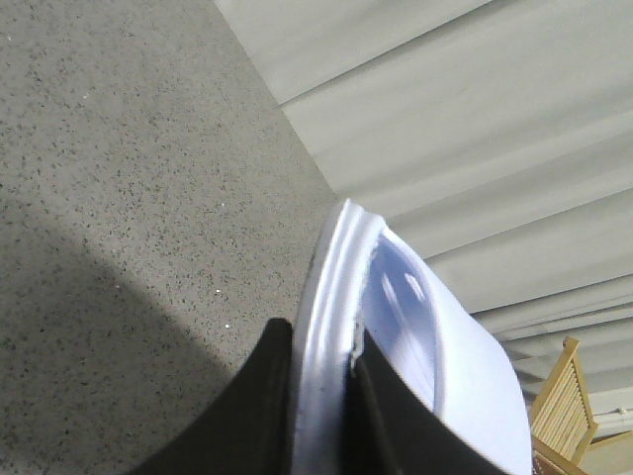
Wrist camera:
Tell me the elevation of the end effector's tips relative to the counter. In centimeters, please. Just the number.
16.4

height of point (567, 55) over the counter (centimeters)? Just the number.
33.4

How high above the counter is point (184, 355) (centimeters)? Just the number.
0.0

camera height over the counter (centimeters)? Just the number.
21.3

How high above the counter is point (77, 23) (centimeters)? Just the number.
0.0

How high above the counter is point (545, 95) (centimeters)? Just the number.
30.4

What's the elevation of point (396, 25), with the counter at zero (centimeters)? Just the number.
16.8

